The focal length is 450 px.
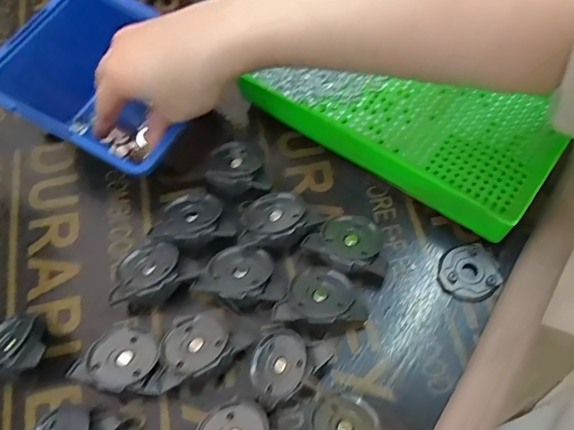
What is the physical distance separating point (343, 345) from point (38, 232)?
244 millimetres

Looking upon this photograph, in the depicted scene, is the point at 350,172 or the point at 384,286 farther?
the point at 350,172

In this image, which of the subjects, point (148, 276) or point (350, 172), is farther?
point (350, 172)

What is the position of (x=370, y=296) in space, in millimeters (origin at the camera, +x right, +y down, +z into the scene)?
(59, 57, 301)

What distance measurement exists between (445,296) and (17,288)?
0.304 metres

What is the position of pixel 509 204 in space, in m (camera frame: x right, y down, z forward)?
(0.162, -0.008, 0.310)

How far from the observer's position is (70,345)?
31.1 centimetres

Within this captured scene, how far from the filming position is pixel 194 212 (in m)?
0.335

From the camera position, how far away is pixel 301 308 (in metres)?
0.280

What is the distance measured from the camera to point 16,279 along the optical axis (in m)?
0.344

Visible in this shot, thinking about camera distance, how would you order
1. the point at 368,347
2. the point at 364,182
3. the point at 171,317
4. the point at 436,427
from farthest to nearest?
the point at 364,182 → the point at 171,317 → the point at 368,347 → the point at 436,427

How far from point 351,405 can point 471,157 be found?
20.5 cm

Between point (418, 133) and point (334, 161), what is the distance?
0.069 metres

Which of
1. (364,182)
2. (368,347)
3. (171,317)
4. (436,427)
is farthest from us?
(364,182)

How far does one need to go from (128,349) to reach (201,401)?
0.187 ft

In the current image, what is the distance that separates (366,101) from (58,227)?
0.846ft

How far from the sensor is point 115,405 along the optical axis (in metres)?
0.289

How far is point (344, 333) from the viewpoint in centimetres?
29.2

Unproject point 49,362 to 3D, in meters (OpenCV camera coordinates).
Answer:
(-0.156, 0.100, 0.307)

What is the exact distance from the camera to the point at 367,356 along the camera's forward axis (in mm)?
281

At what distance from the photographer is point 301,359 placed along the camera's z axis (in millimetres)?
260

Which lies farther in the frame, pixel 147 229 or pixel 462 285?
pixel 147 229

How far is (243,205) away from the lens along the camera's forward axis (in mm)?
357
